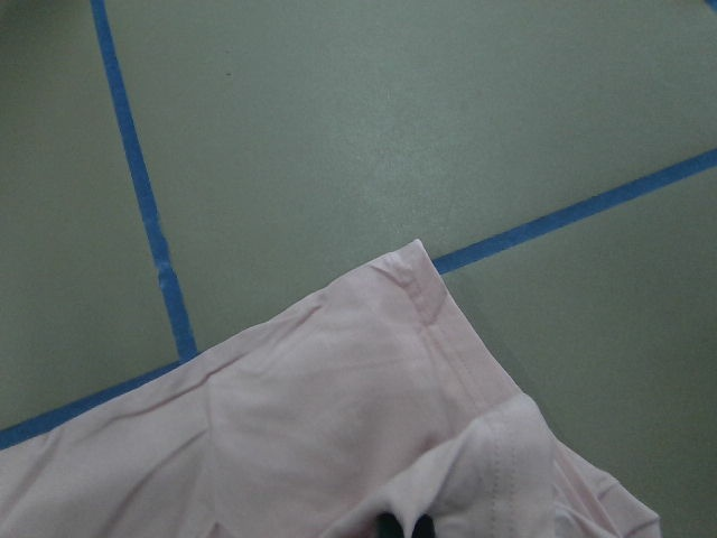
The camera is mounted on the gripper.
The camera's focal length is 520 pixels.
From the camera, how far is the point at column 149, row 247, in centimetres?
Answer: Looks like 29.7 cm.
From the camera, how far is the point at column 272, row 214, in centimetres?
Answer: Looks like 30.2 cm.
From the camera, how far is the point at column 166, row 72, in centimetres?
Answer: Looks like 35.6 cm.
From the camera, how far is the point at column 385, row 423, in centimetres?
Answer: Looks like 24.6 cm.
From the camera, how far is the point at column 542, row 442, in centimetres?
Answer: Looks like 22.2 cm.
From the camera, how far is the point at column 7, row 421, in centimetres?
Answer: Looks like 25.8 cm.
